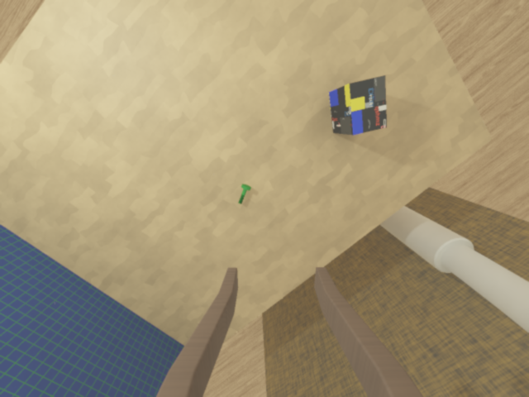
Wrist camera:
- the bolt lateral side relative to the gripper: Left
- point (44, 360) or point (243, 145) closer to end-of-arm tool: Point (243, 145)
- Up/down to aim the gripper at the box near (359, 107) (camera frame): Up
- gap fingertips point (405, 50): 433 mm
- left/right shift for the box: Right by 126 mm
